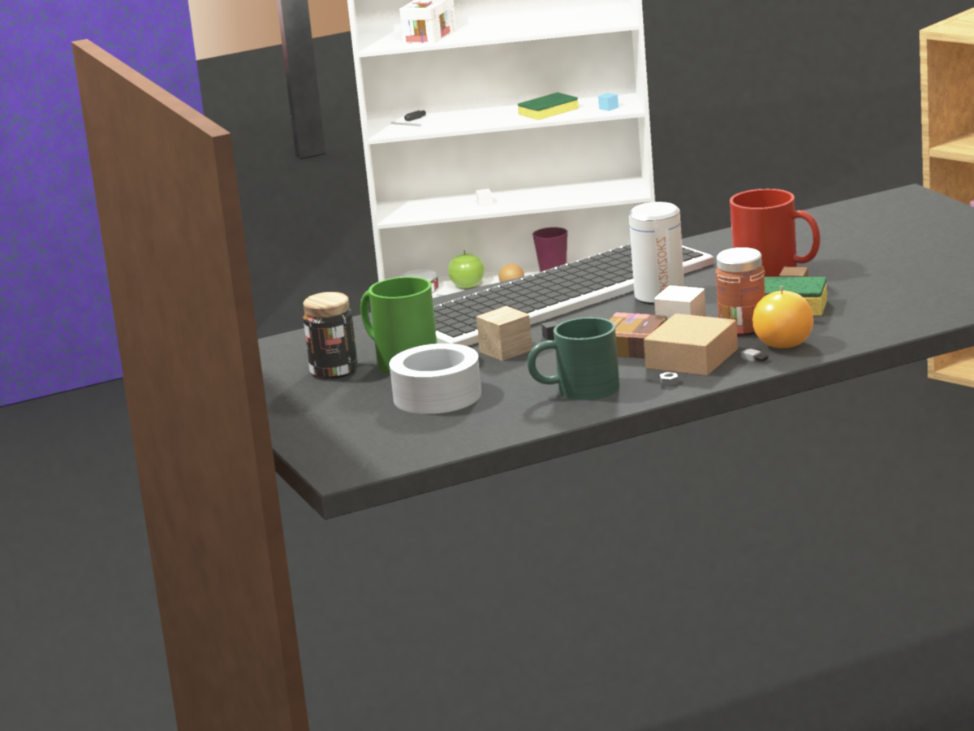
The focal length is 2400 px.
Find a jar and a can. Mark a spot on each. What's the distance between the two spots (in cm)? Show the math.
Jar: pixel (329, 335), depth ≈ 297.5 cm
Can: pixel (656, 249), depth ≈ 311.6 cm
Difference across the image ≈ 42.9 cm
Depth difference = 311.6 − 297.5 = 14.1 cm
Total distance = √(difference across the image² + depth difference²) = √(42.9² + 14.1²) = 45.2 cm
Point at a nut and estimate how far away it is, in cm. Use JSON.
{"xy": [669, 378], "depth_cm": 287.6}
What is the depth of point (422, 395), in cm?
286.0
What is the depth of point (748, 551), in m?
3.931
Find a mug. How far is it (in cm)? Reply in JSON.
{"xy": [770, 228], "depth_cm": 315.2}
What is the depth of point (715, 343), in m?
2.911
